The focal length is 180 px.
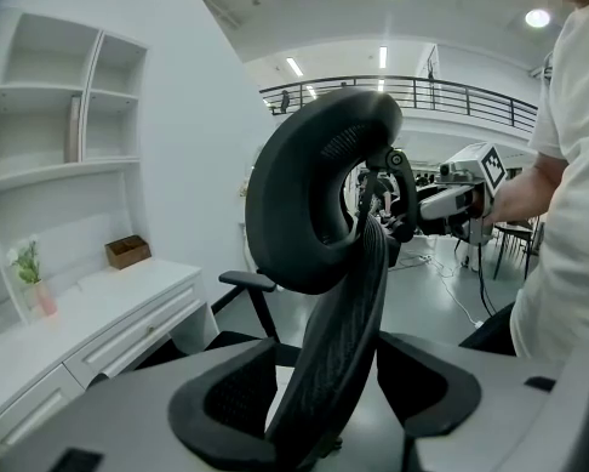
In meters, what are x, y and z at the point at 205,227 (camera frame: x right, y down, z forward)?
(-0.736, -0.072, 1.467)

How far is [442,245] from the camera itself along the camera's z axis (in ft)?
9.751

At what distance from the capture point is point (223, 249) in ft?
5.612

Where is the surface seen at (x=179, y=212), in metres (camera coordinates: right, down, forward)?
(-0.815, -0.165, 1.220)

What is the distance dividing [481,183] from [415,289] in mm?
2049

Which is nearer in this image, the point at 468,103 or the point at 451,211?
the point at 451,211

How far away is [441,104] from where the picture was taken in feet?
9.875

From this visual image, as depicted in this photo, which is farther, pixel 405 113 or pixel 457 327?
pixel 405 113

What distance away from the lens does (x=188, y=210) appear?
128.9cm

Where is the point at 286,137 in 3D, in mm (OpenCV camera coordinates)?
(-7, -67, 117)

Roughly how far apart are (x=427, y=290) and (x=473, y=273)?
101.6cm

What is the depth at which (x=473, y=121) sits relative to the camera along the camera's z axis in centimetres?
280.0

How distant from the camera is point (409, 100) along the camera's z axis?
3.226 m

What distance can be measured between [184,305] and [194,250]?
766 mm

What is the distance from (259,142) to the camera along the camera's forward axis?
213.6 centimetres

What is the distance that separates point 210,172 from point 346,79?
4.514 meters

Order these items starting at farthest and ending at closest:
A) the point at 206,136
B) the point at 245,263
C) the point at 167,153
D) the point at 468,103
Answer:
1. the point at 468,103
2. the point at 245,263
3. the point at 206,136
4. the point at 167,153

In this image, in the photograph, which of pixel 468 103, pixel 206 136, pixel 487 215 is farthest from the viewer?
pixel 468 103

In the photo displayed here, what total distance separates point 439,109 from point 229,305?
5754 mm

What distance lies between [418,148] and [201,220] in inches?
192.33

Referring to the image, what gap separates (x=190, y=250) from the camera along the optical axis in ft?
4.357

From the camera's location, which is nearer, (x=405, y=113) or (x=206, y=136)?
(x=206, y=136)

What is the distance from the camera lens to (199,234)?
1410 mm
